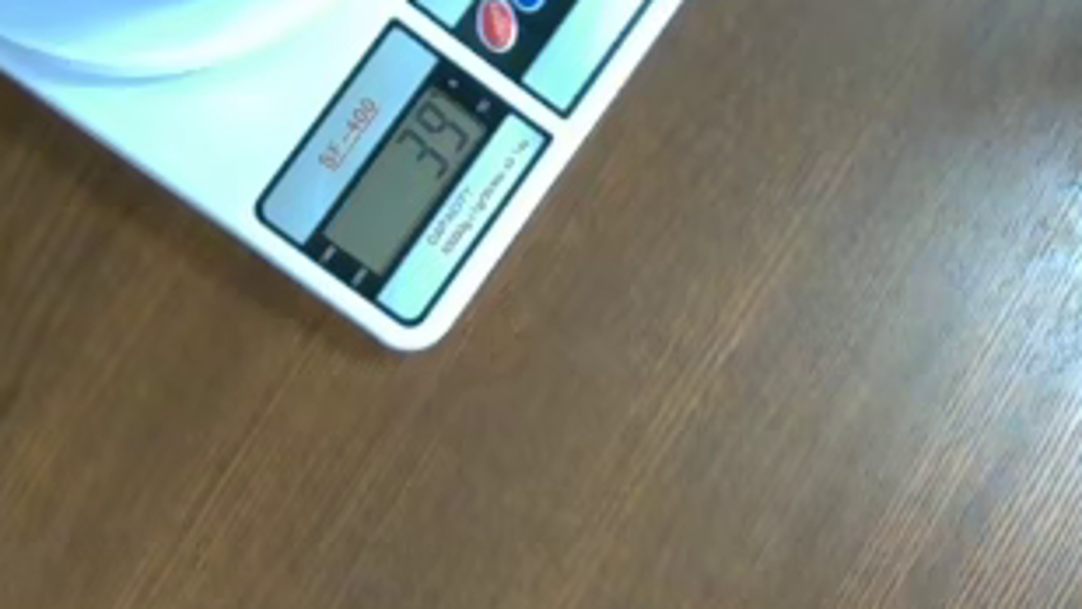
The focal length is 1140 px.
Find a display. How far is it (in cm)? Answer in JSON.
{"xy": [425, 155], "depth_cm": 31.6}
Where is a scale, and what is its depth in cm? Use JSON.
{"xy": [355, 96], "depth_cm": 31.3}
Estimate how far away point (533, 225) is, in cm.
33.3
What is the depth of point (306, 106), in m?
0.312
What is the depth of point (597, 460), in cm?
32.7
